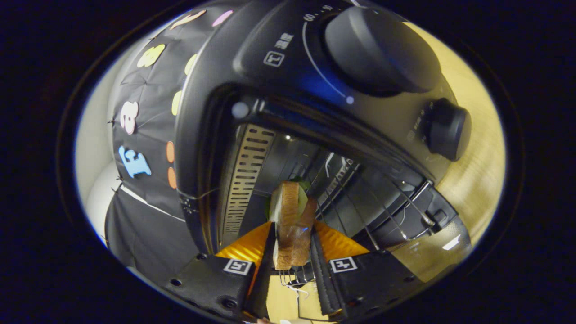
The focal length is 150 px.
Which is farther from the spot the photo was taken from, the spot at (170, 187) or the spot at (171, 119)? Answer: spot at (170, 187)
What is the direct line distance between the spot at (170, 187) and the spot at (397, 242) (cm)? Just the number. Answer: 103.6
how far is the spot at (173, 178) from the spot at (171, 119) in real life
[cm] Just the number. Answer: 39.2
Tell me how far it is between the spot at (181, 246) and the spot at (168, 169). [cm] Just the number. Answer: 57.8
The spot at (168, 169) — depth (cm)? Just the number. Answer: 62.8
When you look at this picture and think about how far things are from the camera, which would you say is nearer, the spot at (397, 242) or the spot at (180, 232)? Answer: spot at (397, 242)
